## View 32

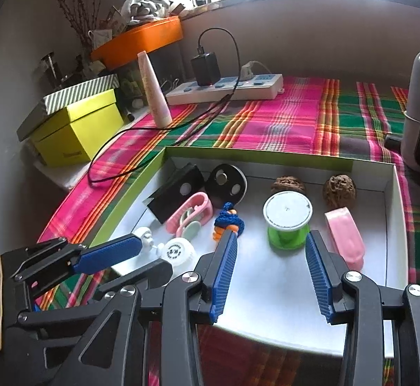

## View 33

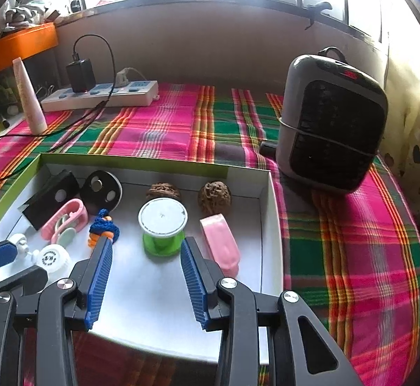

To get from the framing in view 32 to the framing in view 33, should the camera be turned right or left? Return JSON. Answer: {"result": "right"}
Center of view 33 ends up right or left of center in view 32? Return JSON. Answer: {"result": "right"}
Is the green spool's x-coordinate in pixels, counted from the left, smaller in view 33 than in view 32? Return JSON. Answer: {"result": "yes"}
